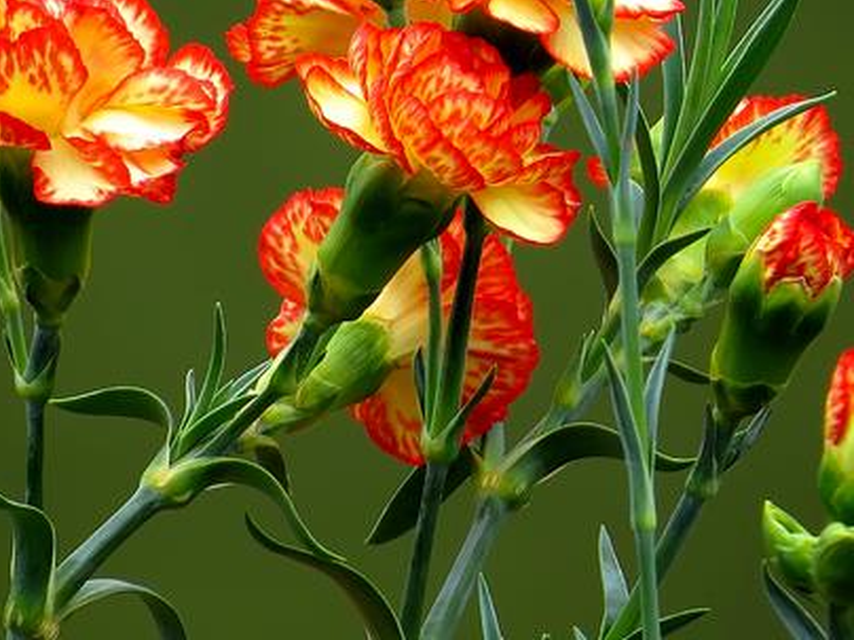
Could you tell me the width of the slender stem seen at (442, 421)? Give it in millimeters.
Around 4mm.

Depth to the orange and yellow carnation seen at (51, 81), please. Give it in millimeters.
Around 428mm.

